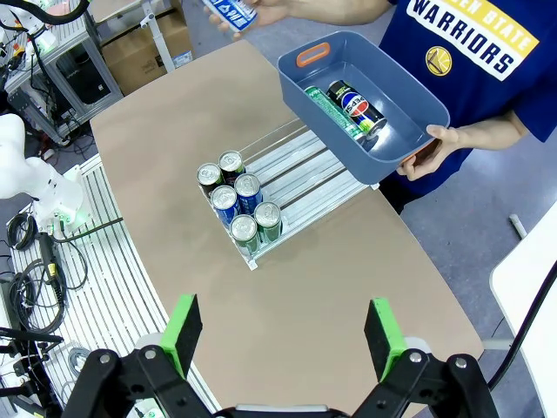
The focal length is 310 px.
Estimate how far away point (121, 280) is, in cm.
82.7
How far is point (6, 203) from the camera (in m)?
1.752
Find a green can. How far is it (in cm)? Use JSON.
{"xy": [242, 226], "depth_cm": 58.9}
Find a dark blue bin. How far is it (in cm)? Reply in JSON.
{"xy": [343, 56], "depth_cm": 58.1}
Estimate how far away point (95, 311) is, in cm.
79.5
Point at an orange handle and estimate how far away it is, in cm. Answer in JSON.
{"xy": [316, 52], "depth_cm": 54.4}
